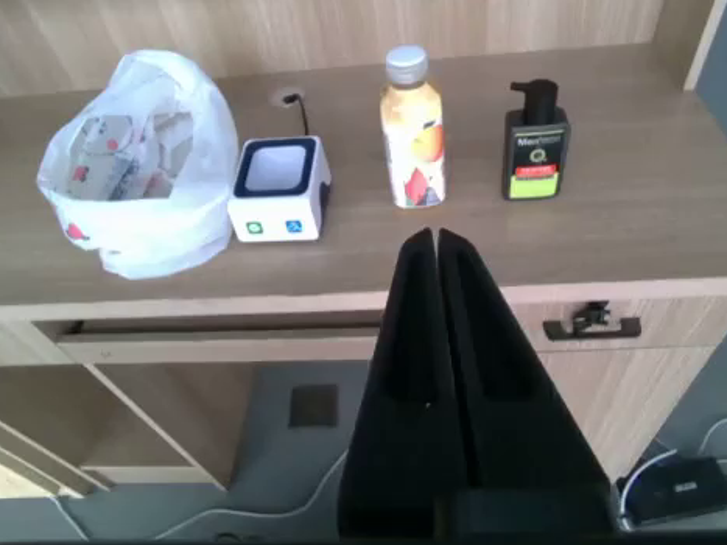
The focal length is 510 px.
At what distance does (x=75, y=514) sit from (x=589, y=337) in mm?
1128

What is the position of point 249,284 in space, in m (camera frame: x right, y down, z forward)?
(-0.124, 0.012, 0.551)

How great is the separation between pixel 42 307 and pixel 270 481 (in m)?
0.673

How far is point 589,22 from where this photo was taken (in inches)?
30.28

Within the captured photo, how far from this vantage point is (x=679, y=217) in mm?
532

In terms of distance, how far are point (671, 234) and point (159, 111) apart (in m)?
0.679

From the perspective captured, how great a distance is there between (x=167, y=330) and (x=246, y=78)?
1.478 ft

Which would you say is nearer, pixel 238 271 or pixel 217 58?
pixel 238 271

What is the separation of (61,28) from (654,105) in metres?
0.912

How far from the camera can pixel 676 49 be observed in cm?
70.8

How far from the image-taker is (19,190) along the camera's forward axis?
0.705m

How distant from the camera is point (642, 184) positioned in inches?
22.55

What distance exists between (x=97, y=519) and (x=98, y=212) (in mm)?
863

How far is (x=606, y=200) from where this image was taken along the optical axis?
0.564 metres

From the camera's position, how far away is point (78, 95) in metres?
0.857

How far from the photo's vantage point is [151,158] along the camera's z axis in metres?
0.706

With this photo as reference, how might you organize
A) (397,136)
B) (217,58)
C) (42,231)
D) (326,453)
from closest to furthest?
(397,136) → (42,231) → (217,58) → (326,453)

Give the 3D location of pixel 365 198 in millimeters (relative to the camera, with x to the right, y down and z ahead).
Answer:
(1, -91, 616)

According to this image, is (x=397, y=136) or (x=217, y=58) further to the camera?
(x=217, y=58)

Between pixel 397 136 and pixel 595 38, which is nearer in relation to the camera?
pixel 397 136

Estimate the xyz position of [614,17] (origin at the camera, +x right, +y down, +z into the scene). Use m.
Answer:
(0.394, -0.402, 0.762)

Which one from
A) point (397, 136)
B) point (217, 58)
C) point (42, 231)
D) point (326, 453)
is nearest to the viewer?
point (397, 136)

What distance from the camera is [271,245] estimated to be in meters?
0.586
